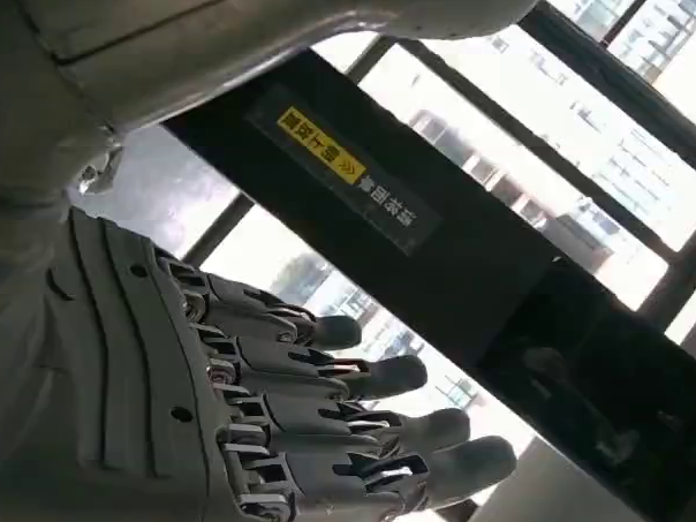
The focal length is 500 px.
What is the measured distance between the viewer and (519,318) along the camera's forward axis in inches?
18.27

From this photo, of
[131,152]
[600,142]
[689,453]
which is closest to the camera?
[689,453]

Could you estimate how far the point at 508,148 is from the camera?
8.621 ft

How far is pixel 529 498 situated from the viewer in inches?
96.94

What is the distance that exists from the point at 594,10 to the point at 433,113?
1058 millimetres

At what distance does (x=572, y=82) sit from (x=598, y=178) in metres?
0.553

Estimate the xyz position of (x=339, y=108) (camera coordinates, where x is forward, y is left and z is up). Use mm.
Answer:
(497, 7, 151)

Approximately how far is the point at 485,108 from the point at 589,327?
243.0 cm

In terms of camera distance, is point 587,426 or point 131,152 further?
point 131,152

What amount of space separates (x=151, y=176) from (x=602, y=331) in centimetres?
59.0

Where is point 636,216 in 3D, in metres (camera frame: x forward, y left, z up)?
(2.483, -1.525, 0.238)

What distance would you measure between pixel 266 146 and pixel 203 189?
1.367ft

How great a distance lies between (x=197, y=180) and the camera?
2.721 ft

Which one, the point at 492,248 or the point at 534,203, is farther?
the point at 534,203

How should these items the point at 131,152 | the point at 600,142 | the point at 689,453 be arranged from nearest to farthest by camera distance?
the point at 689,453 < the point at 131,152 < the point at 600,142

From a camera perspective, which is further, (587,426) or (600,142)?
(600,142)

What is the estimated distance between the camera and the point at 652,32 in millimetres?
2550

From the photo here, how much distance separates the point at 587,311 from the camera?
463 millimetres

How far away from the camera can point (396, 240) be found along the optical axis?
0.478 metres

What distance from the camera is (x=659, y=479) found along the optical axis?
441 millimetres

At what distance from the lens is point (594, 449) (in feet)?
1.466

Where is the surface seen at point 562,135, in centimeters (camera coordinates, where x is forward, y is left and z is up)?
(258.6, -116.3, 68.1)

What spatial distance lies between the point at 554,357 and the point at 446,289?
12.3 cm
